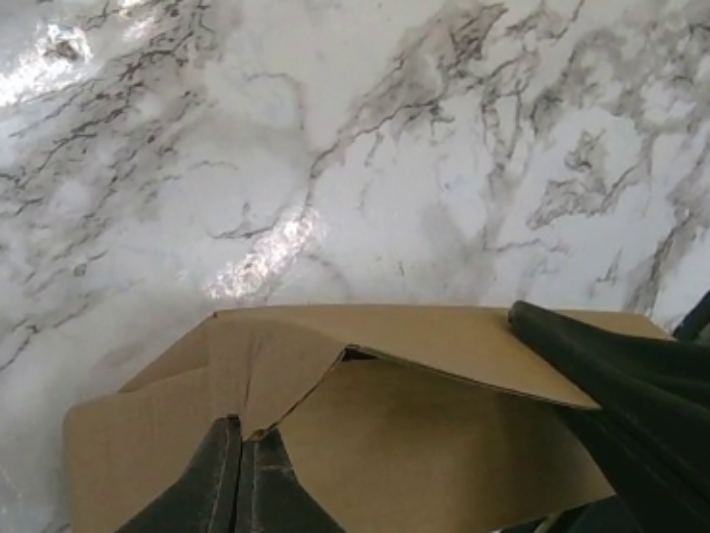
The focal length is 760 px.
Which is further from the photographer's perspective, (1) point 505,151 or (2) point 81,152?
(1) point 505,151

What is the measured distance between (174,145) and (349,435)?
0.134 meters

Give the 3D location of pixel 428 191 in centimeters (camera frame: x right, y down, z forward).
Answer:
(3.1, -3.2, 33.4)

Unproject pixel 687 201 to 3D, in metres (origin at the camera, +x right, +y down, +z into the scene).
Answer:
(0.190, -0.036, 0.458)

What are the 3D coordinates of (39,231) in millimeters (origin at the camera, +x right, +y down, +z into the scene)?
(-101, -11, 233)

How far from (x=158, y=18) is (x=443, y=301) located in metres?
0.166

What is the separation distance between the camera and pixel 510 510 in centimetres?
20.9

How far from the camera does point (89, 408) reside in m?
0.222

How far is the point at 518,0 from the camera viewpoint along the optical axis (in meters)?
0.370

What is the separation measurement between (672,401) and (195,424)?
0.372 feet

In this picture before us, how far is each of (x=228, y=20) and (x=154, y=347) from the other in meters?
0.120

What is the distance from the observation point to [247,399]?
0.143m

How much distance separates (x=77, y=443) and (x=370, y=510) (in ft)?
0.329

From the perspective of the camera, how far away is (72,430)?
0.226 meters

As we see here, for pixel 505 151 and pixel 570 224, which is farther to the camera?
pixel 570 224

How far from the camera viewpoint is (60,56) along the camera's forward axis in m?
0.239

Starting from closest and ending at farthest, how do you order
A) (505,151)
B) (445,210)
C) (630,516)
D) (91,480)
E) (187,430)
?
1. (187,430)
2. (91,480)
3. (445,210)
4. (505,151)
5. (630,516)

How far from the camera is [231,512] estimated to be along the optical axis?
9.2 cm

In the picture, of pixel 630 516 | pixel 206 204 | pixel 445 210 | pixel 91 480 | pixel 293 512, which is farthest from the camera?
pixel 630 516

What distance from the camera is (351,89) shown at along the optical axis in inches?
12.21

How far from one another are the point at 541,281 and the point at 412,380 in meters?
0.202

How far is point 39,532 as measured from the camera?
229 millimetres

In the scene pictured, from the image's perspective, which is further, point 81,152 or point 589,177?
point 589,177
